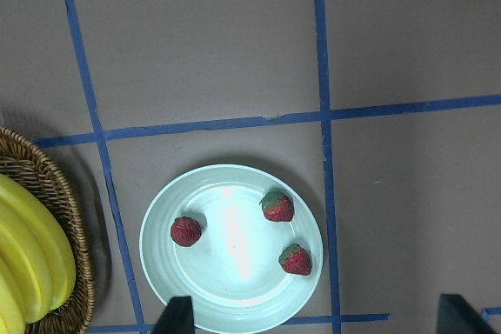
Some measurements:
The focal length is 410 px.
1. Looking at this photo, what's the depth of the plate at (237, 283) (cm)? Number only.
46
2. Which direction, left or right, aligns the end effector with the plate?
left
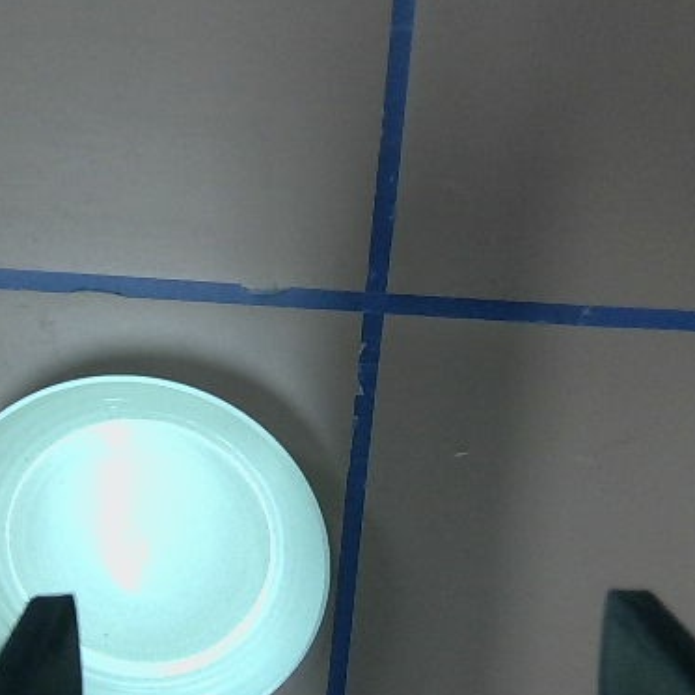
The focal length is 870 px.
3. Looking at this photo, what's the depth of the plate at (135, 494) (cm)? Number only.
44
4. Which direction, left or right, aligns the end effector with the plate?
left
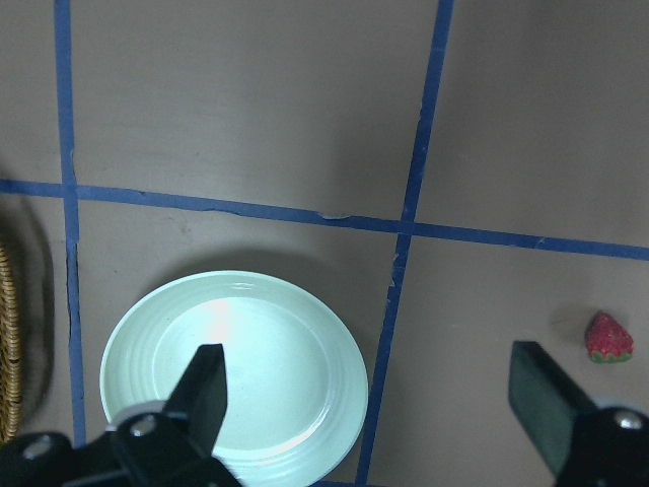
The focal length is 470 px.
5. Looking at this photo, what's the depth of the plate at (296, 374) (cm)? Number only.
37
6. Which direction, left or right, aligns the end effector with the plate?
left
